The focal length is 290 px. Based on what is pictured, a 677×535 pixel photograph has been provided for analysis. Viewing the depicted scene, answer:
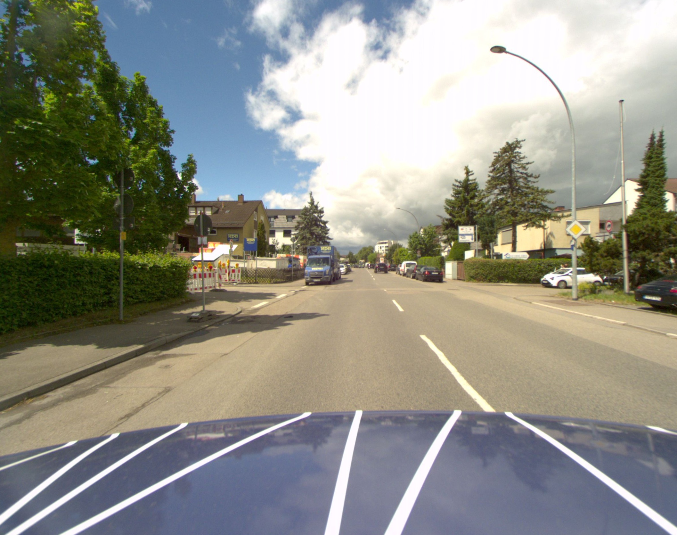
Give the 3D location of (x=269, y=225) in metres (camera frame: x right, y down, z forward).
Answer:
(-11.23, -7.10, 49.58)

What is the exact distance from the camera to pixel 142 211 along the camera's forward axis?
37.5 ft

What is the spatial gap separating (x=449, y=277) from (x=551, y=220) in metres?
11.2

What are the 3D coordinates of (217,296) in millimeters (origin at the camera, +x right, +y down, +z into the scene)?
(-5906, 1411, 14973)

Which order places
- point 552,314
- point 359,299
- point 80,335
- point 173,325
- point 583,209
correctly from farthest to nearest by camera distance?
point 583,209
point 359,299
point 552,314
point 173,325
point 80,335

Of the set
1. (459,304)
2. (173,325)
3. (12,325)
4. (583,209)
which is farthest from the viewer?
(583,209)

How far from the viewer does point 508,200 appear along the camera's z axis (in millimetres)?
23025

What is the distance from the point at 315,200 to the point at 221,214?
1378 cm

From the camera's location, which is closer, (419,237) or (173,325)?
(173,325)

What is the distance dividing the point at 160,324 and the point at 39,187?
4.13 meters

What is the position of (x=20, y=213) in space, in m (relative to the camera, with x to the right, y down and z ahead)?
(-5.91, -1.01, 5.93)

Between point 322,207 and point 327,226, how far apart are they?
11.6 ft

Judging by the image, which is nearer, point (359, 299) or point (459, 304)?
point (459, 304)

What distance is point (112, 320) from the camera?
26.8ft

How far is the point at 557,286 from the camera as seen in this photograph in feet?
60.8

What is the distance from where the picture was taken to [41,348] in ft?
19.8

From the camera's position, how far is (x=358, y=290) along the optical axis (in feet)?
58.0

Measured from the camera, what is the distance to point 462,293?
1545 centimetres

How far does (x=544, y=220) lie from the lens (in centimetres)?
2419

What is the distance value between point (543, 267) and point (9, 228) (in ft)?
88.5

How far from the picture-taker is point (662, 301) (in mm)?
7656

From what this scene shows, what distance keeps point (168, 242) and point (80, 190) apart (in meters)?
7.92

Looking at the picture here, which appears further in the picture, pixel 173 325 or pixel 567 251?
pixel 567 251
